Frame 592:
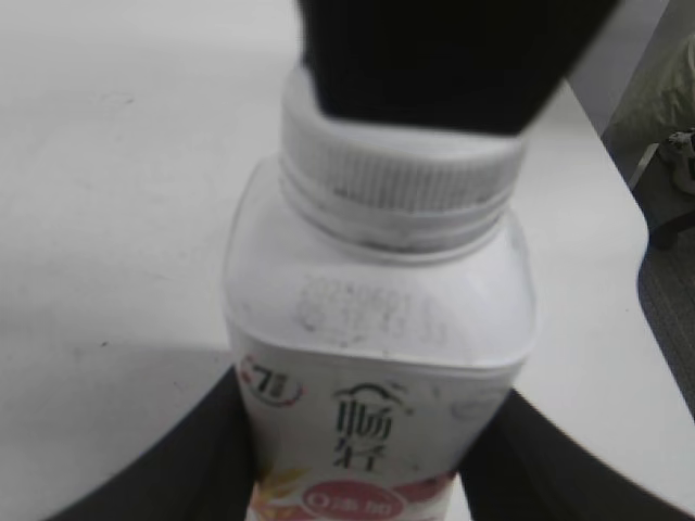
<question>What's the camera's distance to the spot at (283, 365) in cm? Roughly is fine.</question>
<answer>approx. 8 centimetres</answer>
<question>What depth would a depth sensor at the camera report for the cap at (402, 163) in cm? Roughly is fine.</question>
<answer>approx. 7 centimetres</answer>
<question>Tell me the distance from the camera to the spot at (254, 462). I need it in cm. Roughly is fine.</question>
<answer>approx. 11 centimetres</answer>
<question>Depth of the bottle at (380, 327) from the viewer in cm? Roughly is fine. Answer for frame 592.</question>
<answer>approx. 8 centimetres</answer>
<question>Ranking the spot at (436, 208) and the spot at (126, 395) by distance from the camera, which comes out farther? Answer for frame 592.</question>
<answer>the spot at (126, 395)</answer>
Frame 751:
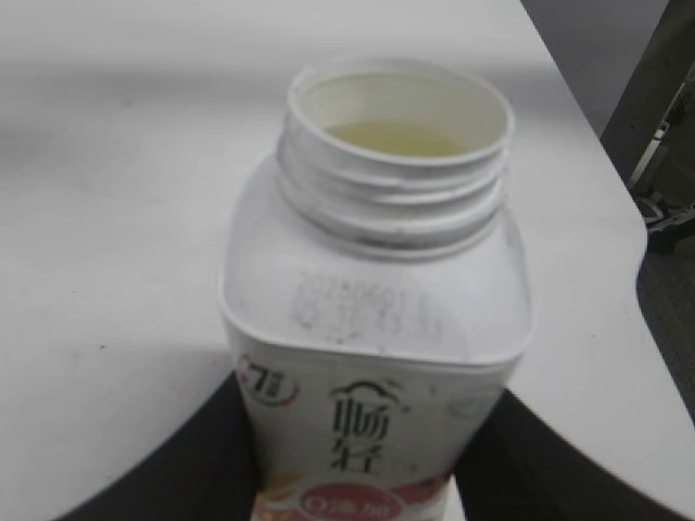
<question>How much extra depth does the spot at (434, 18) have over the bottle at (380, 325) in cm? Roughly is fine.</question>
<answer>approx. 31 centimetres</answer>
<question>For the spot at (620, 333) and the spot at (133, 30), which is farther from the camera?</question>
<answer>the spot at (133, 30)</answer>
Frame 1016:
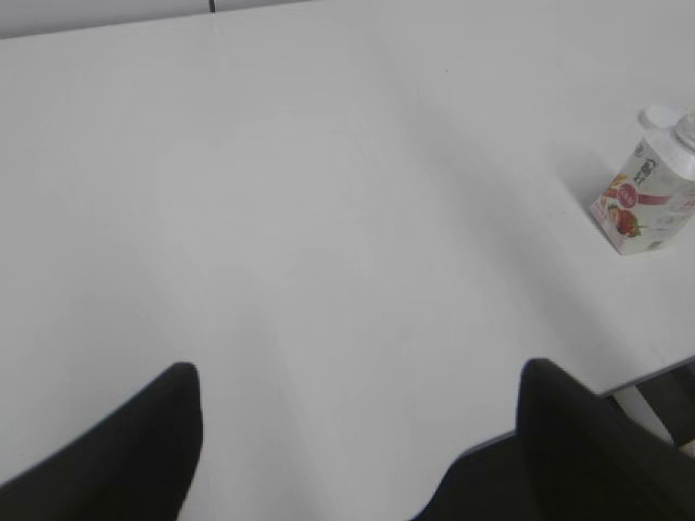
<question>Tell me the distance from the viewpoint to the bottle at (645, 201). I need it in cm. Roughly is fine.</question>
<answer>approx. 40 centimetres</answer>
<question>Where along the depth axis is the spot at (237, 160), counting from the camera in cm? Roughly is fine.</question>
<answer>approx. 50 centimetres</answer>
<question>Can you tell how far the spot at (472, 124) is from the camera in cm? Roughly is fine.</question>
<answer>approx. 54 centimetres</answer>
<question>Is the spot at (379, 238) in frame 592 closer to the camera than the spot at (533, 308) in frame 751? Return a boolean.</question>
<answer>true</answer>
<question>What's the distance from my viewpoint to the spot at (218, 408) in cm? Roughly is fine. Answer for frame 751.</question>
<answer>approx. 10 centimetres</answer>
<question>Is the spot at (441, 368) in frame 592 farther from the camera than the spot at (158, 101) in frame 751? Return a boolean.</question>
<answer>false</answer>
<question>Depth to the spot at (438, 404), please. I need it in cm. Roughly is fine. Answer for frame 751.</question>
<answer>approx. 8 centimetres</answer>
